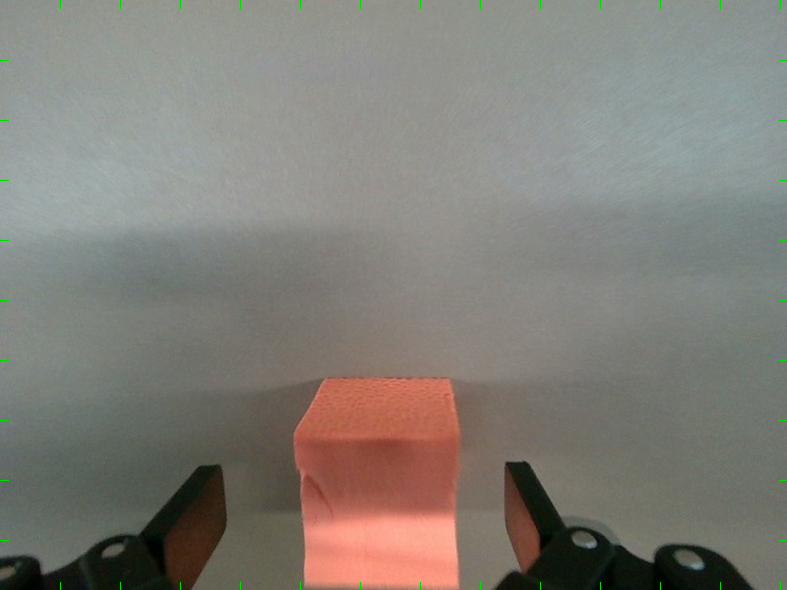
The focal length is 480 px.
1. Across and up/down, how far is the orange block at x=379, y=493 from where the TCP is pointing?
5 mm to the right and 9 mm down
